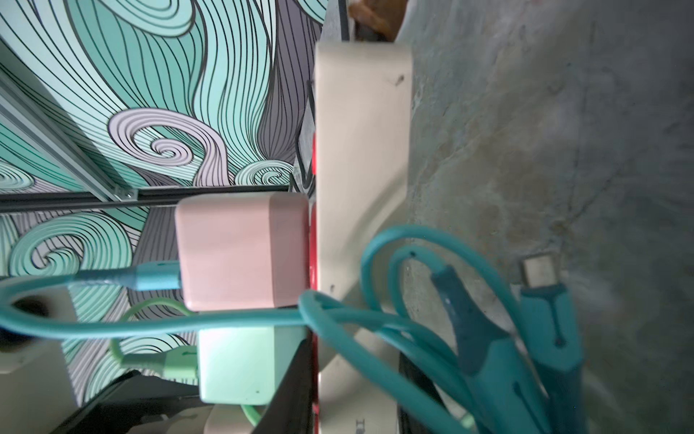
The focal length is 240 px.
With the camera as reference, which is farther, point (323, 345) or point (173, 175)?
point (173, 175)

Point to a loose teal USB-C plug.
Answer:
[541,270]

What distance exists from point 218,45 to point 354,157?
15.11 inches

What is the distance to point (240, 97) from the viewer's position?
16.37 inches

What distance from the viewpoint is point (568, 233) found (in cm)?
7.8

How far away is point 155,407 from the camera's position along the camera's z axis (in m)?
0.122

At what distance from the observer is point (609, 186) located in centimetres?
6.8

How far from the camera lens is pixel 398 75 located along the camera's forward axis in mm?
66

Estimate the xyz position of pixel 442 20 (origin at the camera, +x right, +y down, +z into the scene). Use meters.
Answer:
(0.044, -0.089, 0.120)

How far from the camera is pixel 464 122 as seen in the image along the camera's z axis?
111 millimetres

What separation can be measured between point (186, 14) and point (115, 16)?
0.254 ft

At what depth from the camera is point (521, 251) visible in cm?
9.1

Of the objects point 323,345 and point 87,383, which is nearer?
point 323,345

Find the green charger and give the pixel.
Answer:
[236, 364]

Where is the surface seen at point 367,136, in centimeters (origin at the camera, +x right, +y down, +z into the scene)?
(0.4, -2.0, 6.8)

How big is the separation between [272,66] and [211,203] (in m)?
0.362

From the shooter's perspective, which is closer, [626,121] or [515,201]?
[626,121]

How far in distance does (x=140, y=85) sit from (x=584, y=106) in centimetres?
50.9

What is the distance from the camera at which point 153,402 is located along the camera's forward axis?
0.404 ft
